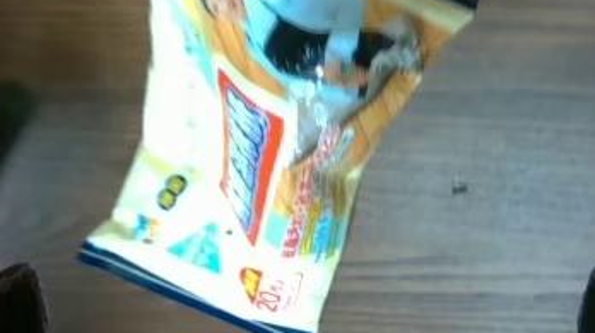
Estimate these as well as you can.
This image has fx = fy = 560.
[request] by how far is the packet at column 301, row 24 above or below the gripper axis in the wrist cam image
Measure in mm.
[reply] Up: 11 millimetres.
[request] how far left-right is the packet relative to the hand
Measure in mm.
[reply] Left: 4 millimetres.
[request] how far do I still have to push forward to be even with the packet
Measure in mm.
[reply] 120 millimetres.
